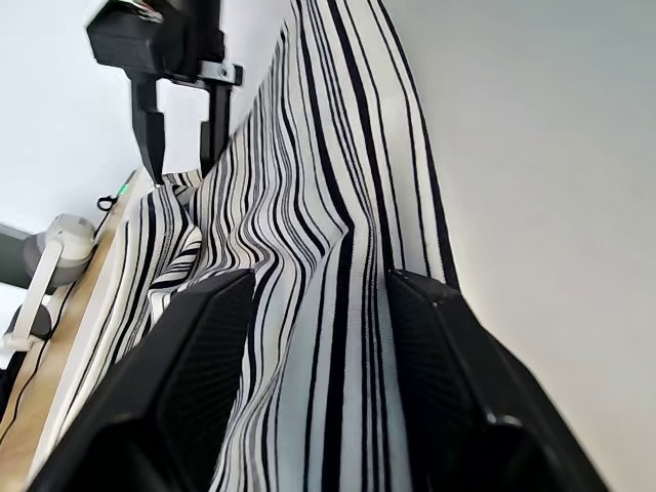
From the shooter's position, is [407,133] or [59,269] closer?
[407,133]

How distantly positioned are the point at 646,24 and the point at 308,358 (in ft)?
0.469

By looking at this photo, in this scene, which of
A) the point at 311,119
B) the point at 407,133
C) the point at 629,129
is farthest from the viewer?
the point at 311,119

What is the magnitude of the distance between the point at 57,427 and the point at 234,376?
0.366 m

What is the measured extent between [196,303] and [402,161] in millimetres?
86

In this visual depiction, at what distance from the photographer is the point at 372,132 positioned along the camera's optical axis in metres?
0.131

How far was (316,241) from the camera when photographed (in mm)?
135

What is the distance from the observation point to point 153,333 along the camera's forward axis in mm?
62

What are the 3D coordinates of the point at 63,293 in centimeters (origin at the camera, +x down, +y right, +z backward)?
(6.4, -56.4, -64.8)

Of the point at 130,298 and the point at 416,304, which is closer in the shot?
the point at 416,304

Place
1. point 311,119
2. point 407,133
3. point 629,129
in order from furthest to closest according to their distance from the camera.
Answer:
point 311,119
point 407,133
point 629,129

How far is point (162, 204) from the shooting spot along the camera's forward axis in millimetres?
246

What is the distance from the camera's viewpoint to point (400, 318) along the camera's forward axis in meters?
0.084

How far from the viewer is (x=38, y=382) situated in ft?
1.674

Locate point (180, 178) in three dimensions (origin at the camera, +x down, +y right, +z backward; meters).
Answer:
(-0.068, -0.123, -0.252)

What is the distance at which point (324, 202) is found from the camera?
14.0 centimetres

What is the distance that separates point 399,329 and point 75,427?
68 millimetres

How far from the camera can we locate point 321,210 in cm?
14.0

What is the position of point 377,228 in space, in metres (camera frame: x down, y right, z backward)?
(-0.012, 0.016, -0.107)

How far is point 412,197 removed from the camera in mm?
106

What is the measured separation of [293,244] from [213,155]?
144mm

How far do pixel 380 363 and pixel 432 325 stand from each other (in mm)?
27
